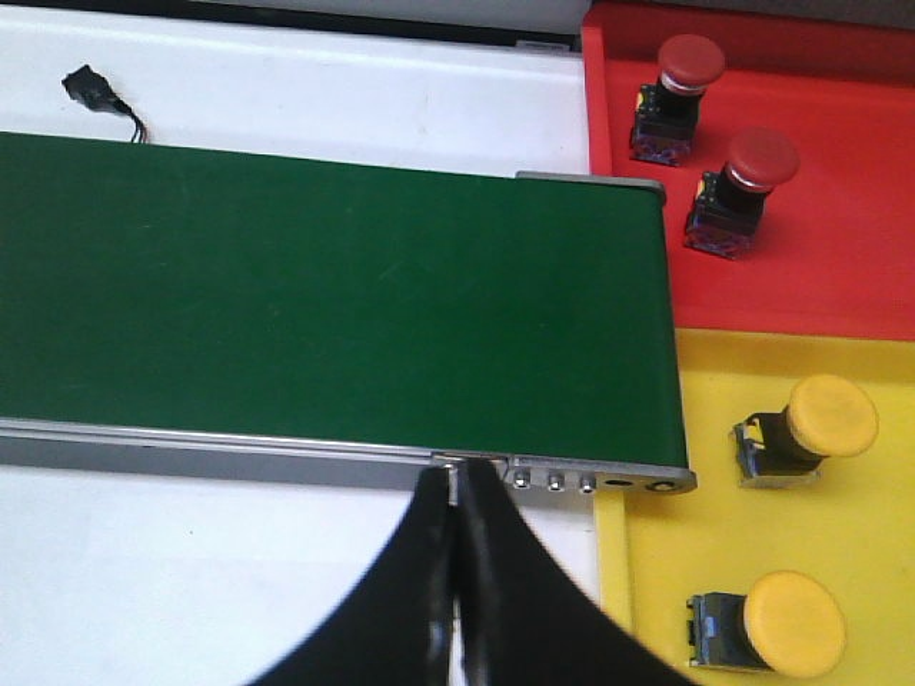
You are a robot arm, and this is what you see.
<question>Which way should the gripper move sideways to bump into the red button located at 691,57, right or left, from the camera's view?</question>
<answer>Right</answer>
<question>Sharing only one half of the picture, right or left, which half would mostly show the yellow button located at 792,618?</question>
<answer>Right</answer>
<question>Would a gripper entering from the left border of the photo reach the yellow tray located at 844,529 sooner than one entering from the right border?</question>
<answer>No</answer>
